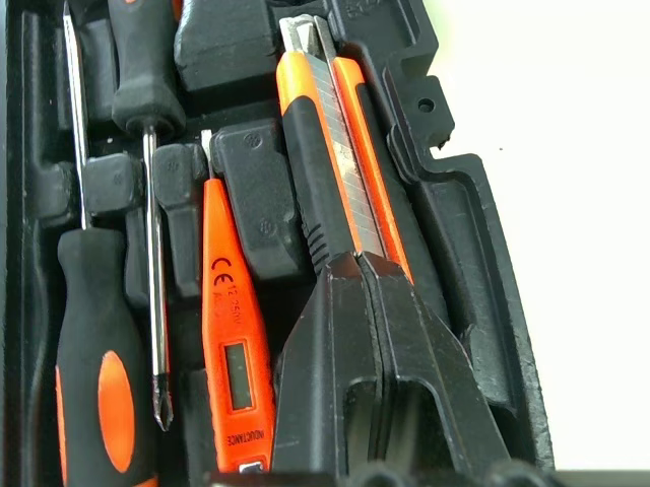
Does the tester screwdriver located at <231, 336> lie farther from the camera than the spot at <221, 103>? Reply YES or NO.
NO
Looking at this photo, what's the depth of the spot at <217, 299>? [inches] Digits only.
4.4
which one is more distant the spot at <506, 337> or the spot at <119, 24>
spot at <119, 24>
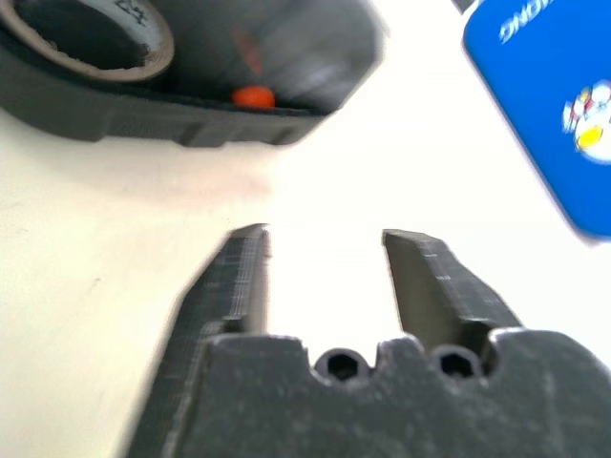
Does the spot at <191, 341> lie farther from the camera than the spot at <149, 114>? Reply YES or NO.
NO
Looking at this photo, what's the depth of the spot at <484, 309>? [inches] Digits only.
2.6
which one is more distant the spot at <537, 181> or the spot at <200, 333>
spot at <537, 181>
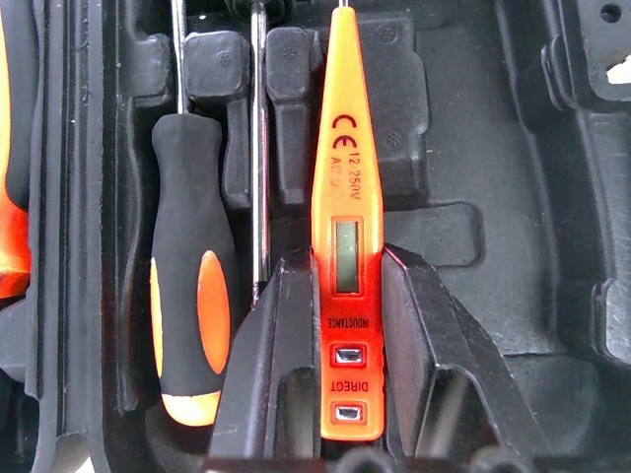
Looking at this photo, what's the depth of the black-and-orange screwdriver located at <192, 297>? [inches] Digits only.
3.8
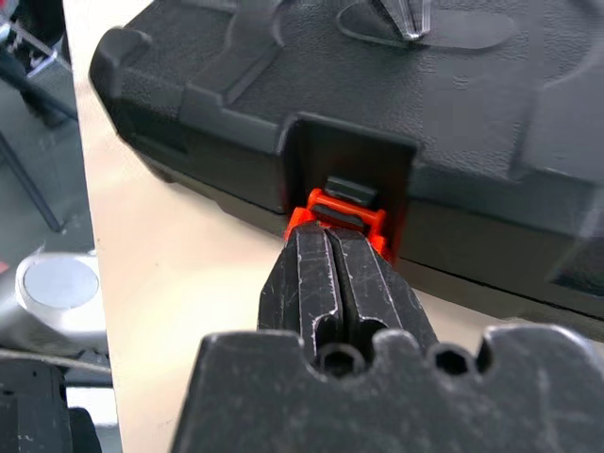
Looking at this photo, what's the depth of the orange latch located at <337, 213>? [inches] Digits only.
4.4
